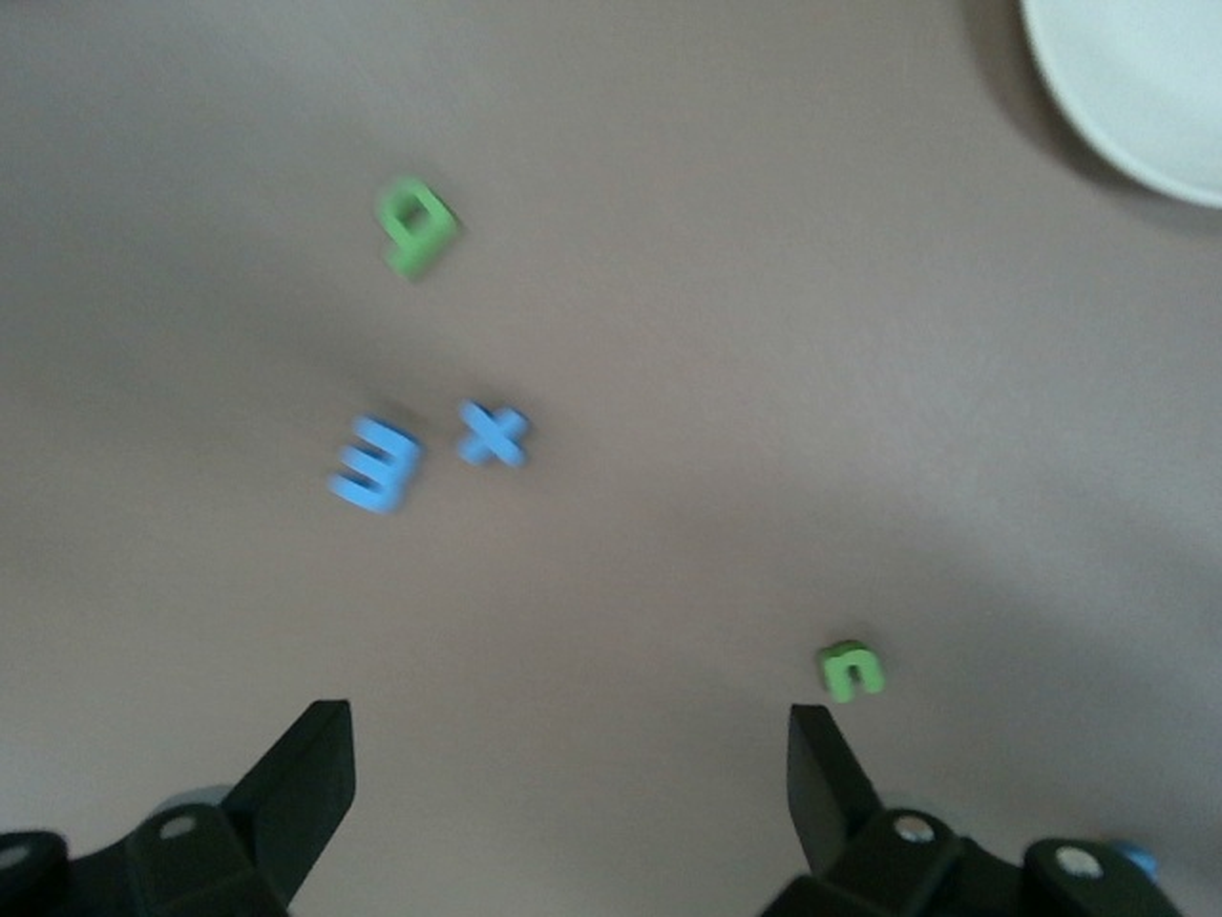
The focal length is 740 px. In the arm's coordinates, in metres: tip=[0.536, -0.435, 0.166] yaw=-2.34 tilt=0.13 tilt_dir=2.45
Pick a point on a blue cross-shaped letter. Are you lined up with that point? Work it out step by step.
Blue cross-shaped letter: at (493, 434)
Going straight down, the gripper lands at: (589, 530)
Gap right in the picture ≈ -0.038 m
Gap up in the picture ≈ 0.045 m
Picture right, in the arm's axes = (cos(yaw), sin(yaw)) = (cos(-2.34), sin(-2.34)) = (-0.696, -0.718)
Picture up, in the arm's axes = (-sin(yaw), cos(yaw)) = (0.718, -0.696)
Move = gap right * picture right + gap up * picture up = -0.038 * (-0.696, -0.718) + 0.045 * (0.718, -0.696) = (0.059, -0.004) m
Target = tip + move = (0.536, -0.435) + (0.059, -0.004) = (0.595, -0.439) m
Distance to move = sqrt(0.059^2 + (-0.004)^2) = 0.059 m
Lined up (within 0.02 m)? 0.059 >= 0.02, so no
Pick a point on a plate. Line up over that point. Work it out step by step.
Plate: at (1131, 67)
Going straight down, the gripper lands at: (589, 530)
Gap right in the picture ≈ 0.200 m
Gap up in the picture ≈ 0.177 m
Picture right, in the arm's axes = (cos(yaw), sin(yaw)) = (cos(-2.34), sin(-2.34)) = (-0.696, -0.718)
Picture up, in the arm's axes = (-sin(yaw), cos(yaw)) = (0.718, -0.696)
Move = gap right * picture right + gap up * picture up = 0.200 * (-0.696, -0.718) + 0.177 * (0.718, -0.696) = (-0.012, -0.267) m
Target = tip + move = (0.536, -0.435) + (-0.012, -0.267) = (0.524, -0.702) m
Distance to move = sqrt((-0.012)^2 + (-0.267)^2) = 0.267 m
Lined up already (within 0.02 m)? 0.267 >= 0.02, so no
